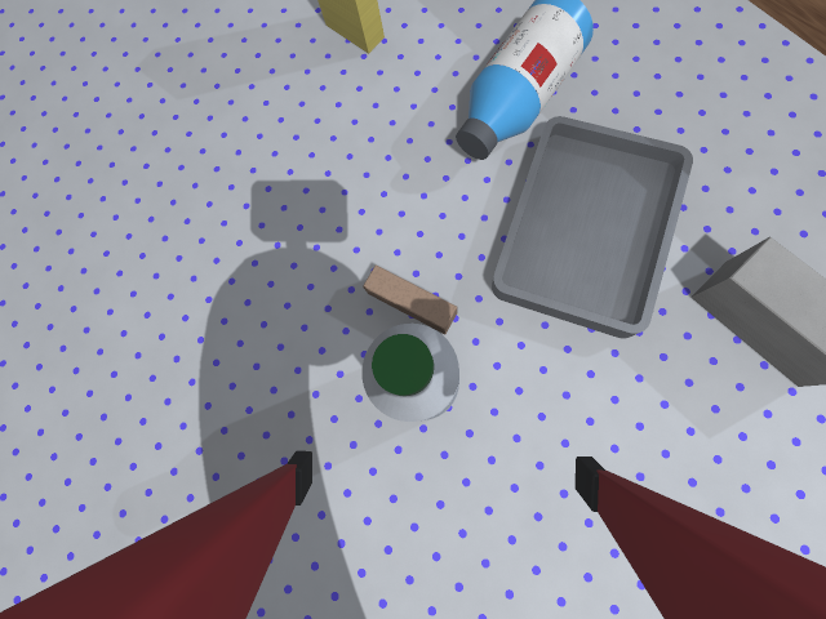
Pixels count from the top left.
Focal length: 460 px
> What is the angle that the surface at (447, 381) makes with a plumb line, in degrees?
31
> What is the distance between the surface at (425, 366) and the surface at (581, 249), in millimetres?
191
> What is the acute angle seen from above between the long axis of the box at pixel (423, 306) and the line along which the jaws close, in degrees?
28
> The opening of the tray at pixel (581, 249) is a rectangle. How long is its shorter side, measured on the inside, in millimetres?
100
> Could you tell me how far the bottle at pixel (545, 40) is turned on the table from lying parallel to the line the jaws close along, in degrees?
56
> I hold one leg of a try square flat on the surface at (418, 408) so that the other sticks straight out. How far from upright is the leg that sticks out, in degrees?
59
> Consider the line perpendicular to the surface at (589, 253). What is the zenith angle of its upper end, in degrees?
0
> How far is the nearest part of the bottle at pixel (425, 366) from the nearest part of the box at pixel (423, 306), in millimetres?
12
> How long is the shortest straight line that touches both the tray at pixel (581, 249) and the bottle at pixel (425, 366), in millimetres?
59
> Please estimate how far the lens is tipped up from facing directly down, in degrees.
14
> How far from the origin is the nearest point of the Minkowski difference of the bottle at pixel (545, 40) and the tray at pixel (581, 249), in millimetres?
9
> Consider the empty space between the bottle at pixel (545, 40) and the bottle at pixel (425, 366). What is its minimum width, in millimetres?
151
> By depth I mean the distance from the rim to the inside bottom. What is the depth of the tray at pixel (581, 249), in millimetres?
15
